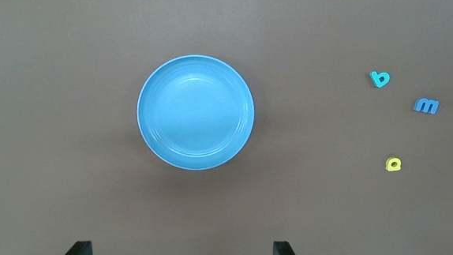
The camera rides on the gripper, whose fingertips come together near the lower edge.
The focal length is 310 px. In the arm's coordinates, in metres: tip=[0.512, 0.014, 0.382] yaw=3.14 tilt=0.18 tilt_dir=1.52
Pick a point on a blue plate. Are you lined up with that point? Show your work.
Blue plate: pixel (196, 110)
Where the gripper would land: (198, 109)
Error right in the image: about -0.004 m
Error up in the image: about -0.002 m
Image right, in the arm's axes = (cos(yaw), sin(yaw)) = (cos(3.14), sin(3.14)) = (-1.000, 0.002)
Image up, in the arm's axes = (-sin(yaw), cos(yaw)) = (-0.002, -1.000)
Move = error right * image right + error up * image up = -0.004 * (-1.000, 0.002) + (-0.002) * (-0.002, -1.000) = (0.004, 0.002) m
New position = tip + move = (0.512, 0.014) + (0.004, 0.002) = (0.516, 0.016) m
Length of the move = sqrt(0.004^2 + 0.002^2) = 0.004 m
Lined up (within 0.02 m)? 0.004 < 0.02, so yes
